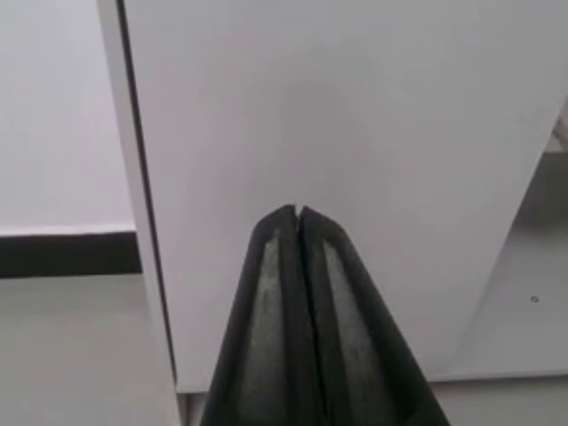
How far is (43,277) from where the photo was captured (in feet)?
2.427

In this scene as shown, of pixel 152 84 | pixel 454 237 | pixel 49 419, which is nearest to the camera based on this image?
pixel 152 84

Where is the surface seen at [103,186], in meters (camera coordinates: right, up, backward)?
(-0.199, 0.028, -0.675)

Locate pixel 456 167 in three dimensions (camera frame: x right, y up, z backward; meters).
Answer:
(0.100, 0.026, -0.377)

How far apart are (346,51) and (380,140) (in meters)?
0.061

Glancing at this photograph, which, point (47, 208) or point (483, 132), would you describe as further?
point (47, 208)

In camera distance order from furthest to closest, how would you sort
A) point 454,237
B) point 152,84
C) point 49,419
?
point 49,419, point 454,237, point 152,84

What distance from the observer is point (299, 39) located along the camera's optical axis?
0.309 m

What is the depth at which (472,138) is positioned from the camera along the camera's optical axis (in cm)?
36.4

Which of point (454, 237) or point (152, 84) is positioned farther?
point (454, 237)

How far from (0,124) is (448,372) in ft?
1.598

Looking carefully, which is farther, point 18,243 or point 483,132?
point 18,243

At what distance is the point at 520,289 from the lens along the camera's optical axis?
1.991 ft

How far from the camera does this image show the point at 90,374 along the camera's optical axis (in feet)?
2.170

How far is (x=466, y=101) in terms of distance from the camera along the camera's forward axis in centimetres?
34.6

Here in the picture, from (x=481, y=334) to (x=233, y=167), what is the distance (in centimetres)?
32.7

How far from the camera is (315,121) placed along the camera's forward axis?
0.342 meters

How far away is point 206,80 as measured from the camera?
0.317m

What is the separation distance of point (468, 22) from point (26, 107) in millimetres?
449

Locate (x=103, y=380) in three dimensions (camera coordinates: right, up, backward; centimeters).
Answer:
(-19.8, -18.2, -65.9)

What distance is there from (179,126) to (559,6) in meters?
0.196

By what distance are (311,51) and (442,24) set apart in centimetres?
6.5

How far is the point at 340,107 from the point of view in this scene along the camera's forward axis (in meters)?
0.339
